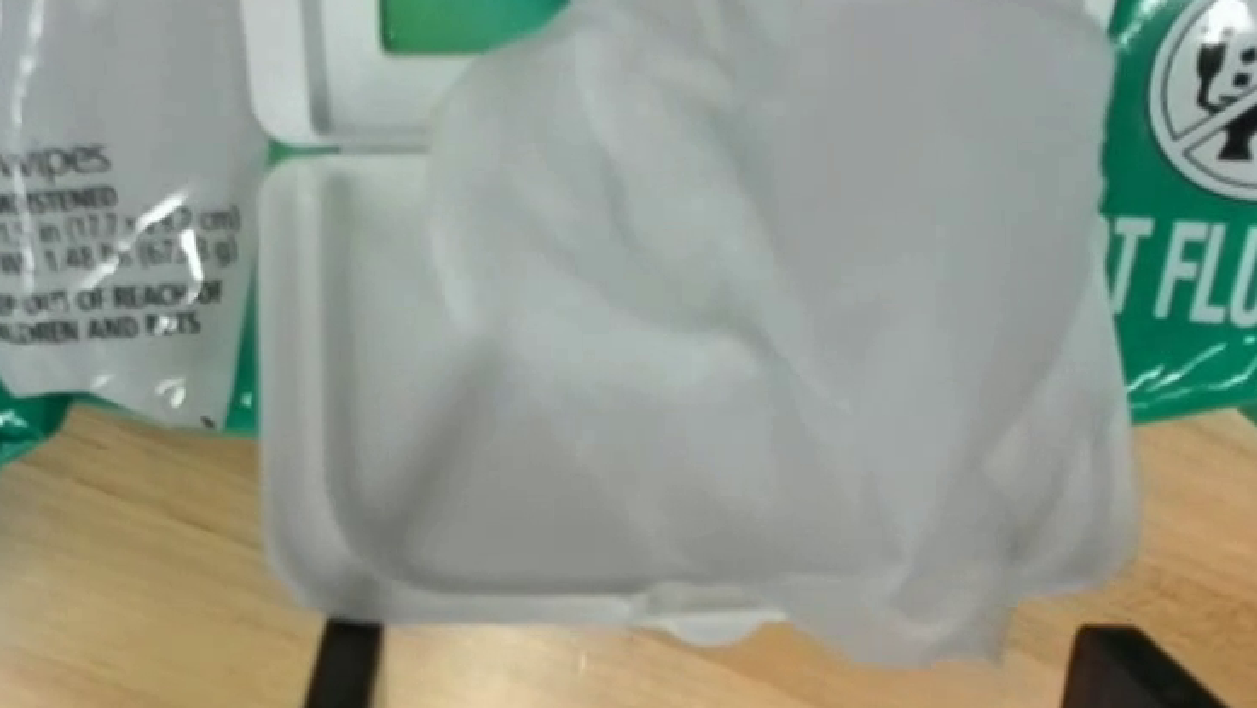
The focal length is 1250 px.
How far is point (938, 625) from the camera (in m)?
0.146
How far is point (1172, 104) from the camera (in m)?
0.162
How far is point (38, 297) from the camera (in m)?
0.167
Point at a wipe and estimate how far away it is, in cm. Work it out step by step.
Position in the image: (768, 161)
Edge pixels: (442, 293), (1104, 293)
Size in the image = 1104 - 442 = 662 px
Real size ≈ 8.0 cm
Depth = focal length × real size / size in the image = 1250 × 8.0 / 662 = 15.1 cm
